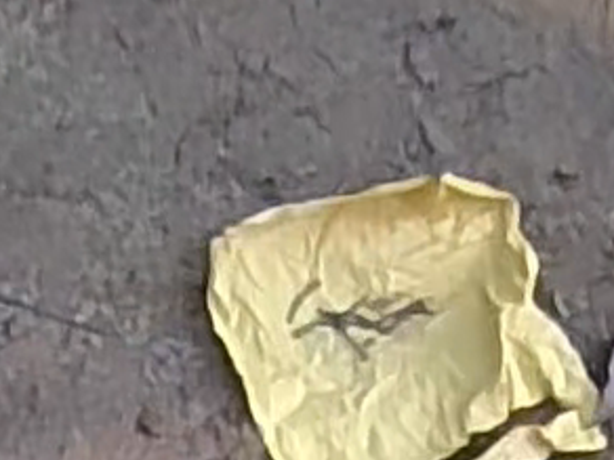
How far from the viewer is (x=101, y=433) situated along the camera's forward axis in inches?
25.05

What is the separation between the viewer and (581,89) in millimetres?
751

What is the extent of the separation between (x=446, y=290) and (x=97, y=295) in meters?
0.164

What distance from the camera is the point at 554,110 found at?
0.744 meters

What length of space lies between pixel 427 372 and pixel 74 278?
0.170 m

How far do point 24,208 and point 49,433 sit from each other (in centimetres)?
12.0

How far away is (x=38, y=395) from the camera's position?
64.2 centimetres

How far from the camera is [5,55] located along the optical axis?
0.731 metres

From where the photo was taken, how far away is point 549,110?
0.744 metres

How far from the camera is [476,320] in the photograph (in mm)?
676

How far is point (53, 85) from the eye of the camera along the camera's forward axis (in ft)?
2.376

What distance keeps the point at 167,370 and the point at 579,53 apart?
27.4 centimetres

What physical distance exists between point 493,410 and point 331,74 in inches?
7.55

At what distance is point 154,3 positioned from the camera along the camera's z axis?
0.751 m

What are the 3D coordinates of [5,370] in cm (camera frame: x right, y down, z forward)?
(-13.6, 6.3, 64.7)

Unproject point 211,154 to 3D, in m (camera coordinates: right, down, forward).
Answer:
(-0.047, -0.037, 0.710)

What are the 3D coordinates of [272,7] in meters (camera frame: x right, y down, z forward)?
(-0.018, -0.114, 0.755)
